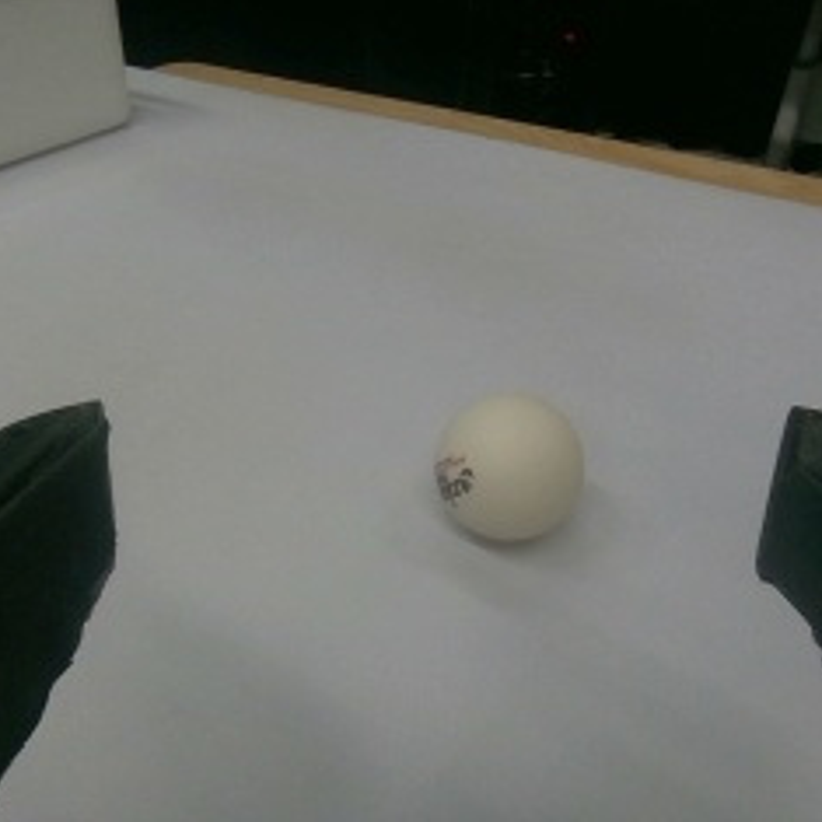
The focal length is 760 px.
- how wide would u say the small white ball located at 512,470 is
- About 3.8 cm across.
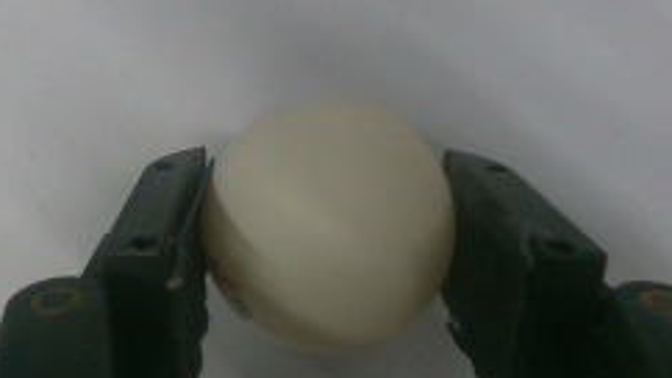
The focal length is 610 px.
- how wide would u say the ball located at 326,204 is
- About 3.2 cm across.
